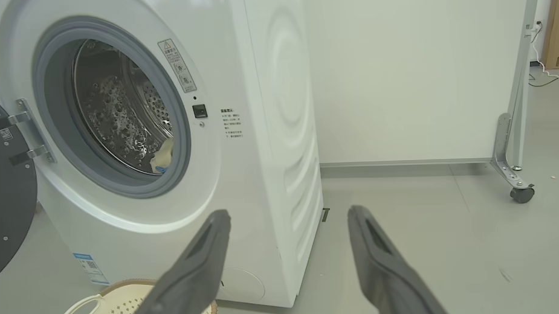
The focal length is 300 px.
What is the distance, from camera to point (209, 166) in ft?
1.757

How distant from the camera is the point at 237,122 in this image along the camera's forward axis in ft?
1.527

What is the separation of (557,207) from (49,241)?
1.727 m

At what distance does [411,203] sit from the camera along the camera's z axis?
38.24 inches

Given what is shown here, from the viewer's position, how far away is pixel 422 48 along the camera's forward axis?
94.2cm

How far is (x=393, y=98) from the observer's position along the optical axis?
1.020m

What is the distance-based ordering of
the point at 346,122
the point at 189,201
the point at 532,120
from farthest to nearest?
1. the point at 532,120
2. the point at 346,122
3. the point at 189,201

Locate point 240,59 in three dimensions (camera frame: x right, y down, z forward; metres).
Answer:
(-0.054, -0.134, 0.426)

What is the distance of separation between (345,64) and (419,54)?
0.229 metres

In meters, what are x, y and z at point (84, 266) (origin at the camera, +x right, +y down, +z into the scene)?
(-0.517, 0.292, 0.784)

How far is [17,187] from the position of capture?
0.583 m

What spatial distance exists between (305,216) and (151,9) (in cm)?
53.0

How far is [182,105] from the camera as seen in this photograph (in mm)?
503

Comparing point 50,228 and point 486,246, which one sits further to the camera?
point 50,228

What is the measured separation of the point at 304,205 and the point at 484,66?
734 millimetres

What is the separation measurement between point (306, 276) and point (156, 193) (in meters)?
0.415

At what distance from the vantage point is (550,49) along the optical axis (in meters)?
2.237

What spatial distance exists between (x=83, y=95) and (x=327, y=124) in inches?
29.42

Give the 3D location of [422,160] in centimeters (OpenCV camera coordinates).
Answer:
(52.8, 1.4, 108.1)

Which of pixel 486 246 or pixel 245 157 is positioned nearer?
pixel 245 157

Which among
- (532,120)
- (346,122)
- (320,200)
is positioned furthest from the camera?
(532,120)

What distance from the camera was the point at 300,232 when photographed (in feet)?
2.291

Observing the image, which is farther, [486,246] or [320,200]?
[320,200]
